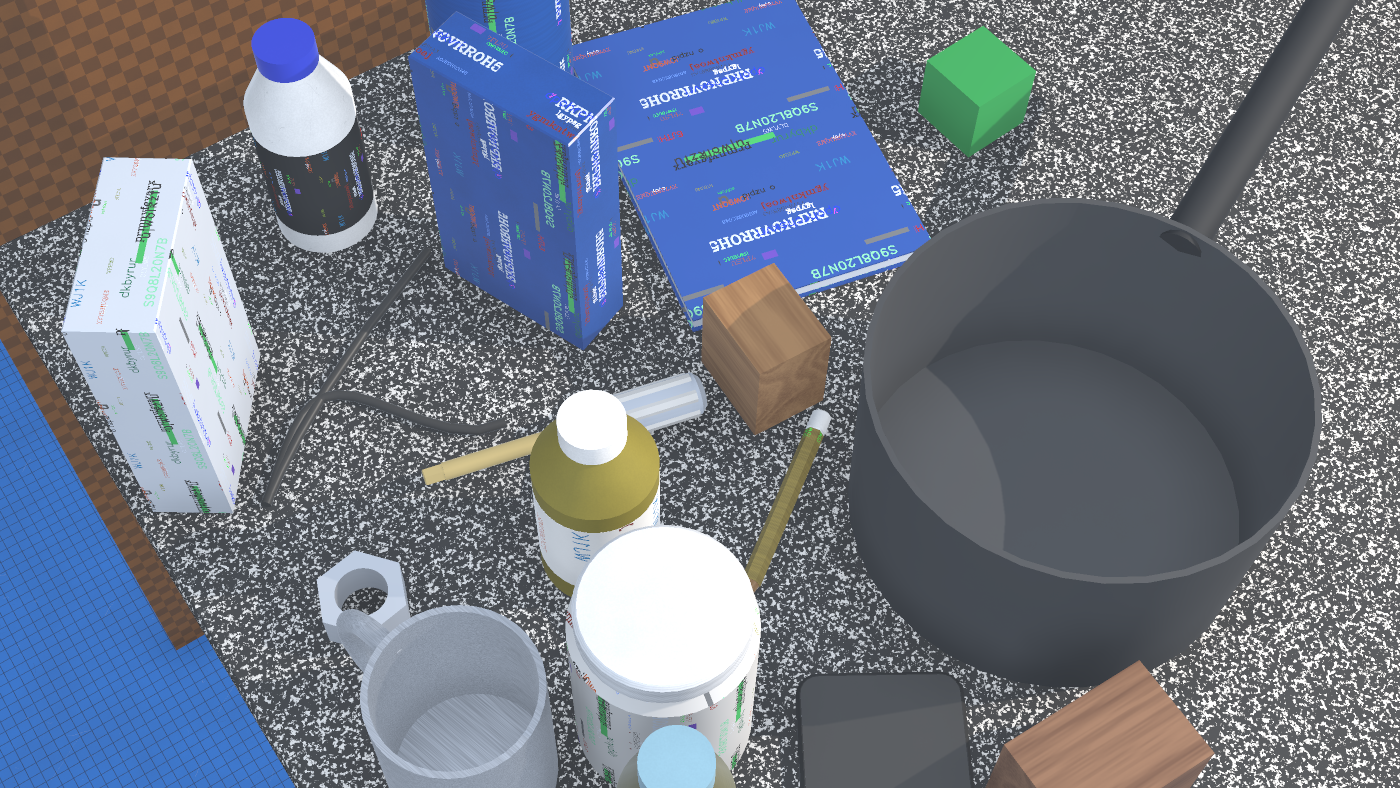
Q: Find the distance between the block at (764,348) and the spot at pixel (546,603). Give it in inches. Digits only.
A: 6.3
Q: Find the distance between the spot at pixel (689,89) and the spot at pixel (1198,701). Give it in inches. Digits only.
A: 17.0
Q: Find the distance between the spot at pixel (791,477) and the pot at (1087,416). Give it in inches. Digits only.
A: 6.1
